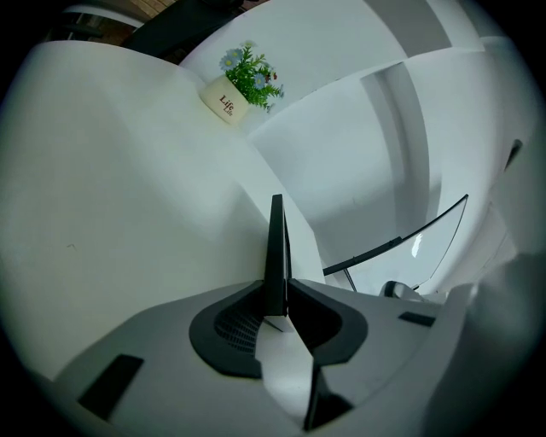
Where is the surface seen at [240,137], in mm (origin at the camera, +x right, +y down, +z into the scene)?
(-92, -215, 309)

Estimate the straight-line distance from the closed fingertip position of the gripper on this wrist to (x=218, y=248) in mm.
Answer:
65

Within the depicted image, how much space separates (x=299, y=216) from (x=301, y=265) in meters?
0.247

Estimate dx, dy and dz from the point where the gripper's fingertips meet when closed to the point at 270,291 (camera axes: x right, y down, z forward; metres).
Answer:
(-0.011, 0.004, -0.019)

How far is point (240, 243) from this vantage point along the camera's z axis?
142 millimetres

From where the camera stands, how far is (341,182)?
2.012ft

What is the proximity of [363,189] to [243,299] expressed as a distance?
30.86 inches

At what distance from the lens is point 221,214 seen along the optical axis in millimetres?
138

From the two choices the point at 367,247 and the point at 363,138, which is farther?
the point at 367,247

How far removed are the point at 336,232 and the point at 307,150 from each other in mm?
549

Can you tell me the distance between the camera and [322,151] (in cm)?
53.8

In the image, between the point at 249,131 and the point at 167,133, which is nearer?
the point at 167,133

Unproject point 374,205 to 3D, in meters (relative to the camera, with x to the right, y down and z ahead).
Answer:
(0.611, -0.074, 0.670)

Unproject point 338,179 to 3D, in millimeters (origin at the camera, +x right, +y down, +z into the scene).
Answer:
(330, -194, 609)

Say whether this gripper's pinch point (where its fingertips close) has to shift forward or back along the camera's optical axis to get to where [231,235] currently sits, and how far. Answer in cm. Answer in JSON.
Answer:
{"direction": "forward", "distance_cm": 2.6}

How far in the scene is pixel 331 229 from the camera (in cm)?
78.6

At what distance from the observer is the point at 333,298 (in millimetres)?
62

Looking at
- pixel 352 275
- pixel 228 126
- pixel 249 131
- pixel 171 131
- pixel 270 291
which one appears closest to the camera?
pixel 270 291

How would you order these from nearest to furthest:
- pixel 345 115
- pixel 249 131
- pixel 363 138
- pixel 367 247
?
1. pixel 249 131
2. pixel 345 115
3. pixel 363 138
4. pixel 367 247

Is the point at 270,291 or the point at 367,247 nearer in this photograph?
the point at 270,291

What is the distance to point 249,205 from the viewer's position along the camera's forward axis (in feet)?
0.664

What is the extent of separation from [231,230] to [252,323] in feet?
0.310

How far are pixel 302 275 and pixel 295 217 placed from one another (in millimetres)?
218

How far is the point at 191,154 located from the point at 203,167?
0.070 ft

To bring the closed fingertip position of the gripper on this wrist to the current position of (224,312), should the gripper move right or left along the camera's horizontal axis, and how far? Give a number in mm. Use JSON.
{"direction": "left", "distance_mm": 33}

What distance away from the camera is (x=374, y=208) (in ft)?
2.237

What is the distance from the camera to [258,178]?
289 millimetres
